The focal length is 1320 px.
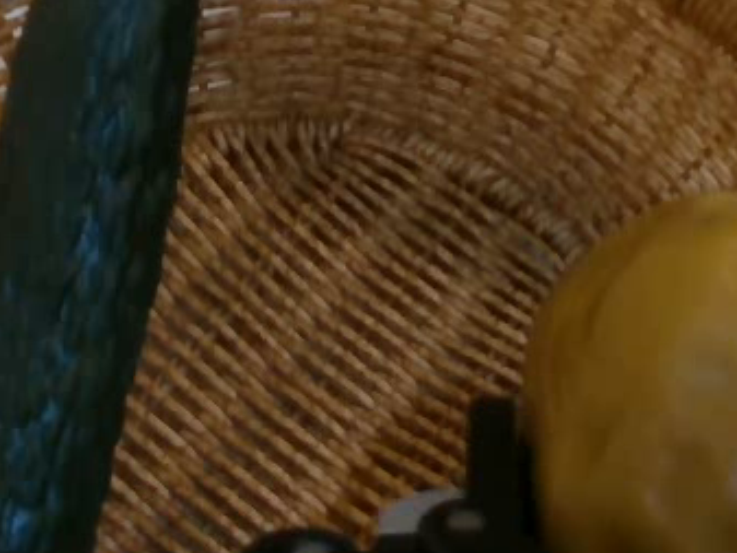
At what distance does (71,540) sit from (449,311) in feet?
0.35

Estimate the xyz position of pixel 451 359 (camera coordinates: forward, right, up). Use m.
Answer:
(0.310, 0.019, -0.020)

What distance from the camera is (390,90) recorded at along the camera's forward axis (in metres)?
0.34

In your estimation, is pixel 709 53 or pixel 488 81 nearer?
pixel 709 53

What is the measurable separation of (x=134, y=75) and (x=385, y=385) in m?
0.09

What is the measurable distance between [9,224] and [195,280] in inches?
2.65

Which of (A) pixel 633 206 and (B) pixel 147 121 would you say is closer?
(B) pixel 147 121

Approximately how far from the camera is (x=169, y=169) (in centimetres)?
26.9

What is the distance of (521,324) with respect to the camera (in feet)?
1.02

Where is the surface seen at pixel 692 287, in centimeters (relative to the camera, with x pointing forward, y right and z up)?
(15.0, 3.7, -0.1)

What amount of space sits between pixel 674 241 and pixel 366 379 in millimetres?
158

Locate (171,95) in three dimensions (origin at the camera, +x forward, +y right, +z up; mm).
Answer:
(267, -39, 37)

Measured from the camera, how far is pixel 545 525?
0.15 meters

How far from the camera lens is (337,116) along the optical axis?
337 millimetres

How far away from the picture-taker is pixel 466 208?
0.33m

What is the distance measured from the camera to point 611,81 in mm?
310

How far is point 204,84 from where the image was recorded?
1.089 ft

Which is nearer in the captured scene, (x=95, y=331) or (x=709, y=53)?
(x=95, y=331)

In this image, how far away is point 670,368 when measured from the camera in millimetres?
145

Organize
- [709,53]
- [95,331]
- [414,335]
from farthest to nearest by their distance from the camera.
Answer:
[414,335] → [709,53] → [95,331]

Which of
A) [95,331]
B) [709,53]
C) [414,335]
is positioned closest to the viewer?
[95,331]

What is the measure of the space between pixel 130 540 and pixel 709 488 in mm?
180

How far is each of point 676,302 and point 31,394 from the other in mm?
140
